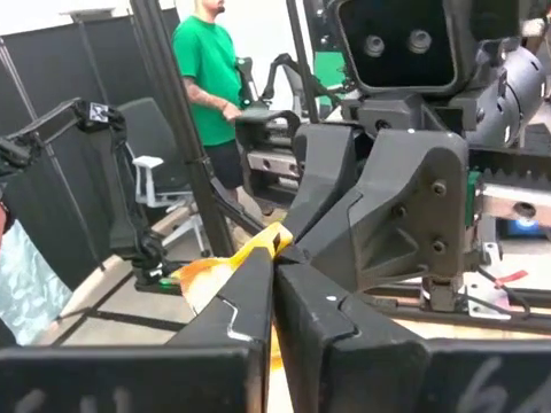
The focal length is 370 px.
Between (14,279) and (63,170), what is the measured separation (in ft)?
2.731

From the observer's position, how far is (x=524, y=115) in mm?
195

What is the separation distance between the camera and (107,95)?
9.015 feet

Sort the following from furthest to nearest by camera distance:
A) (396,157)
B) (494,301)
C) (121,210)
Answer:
(121,210)
(494,301)
(396,157)

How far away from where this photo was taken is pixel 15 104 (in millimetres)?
2169

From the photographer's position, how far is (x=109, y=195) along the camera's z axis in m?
0.747

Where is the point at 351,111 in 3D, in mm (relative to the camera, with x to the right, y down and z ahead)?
(33, -42, 169)

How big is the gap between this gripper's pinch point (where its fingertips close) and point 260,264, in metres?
0.018

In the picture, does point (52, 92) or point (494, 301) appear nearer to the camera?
point (494, 301)

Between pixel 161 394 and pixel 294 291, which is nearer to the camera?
pixel 161 394

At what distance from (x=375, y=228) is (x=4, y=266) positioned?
8.405ft

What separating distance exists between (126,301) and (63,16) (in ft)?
6.806

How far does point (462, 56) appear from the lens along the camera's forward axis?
0.141m

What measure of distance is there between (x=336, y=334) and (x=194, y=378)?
3.2cm

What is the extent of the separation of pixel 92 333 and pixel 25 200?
95.4 centimetres

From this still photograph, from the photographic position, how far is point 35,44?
229.9 centimetres

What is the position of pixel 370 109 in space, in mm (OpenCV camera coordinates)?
(39, -40, 158)

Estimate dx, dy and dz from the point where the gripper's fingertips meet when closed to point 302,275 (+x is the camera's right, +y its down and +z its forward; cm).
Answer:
(0.5, -0.2, -2.4)

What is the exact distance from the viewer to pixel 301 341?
0.077m

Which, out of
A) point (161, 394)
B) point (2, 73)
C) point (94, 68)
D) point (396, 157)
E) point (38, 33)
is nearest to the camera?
point (161, 394)

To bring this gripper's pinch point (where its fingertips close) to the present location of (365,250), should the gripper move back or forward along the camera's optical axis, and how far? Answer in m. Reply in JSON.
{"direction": "forward", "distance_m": 0.023}

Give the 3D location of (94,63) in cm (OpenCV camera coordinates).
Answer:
(-135.2, -107.0, 266.7)

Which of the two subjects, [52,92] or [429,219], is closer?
[429,219]

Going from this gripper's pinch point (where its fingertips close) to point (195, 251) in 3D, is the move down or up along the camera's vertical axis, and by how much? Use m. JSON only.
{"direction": "down", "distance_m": 0.319}

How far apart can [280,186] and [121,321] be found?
2328mm

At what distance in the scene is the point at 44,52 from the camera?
2.346 m

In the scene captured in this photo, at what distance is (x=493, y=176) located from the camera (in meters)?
0.145
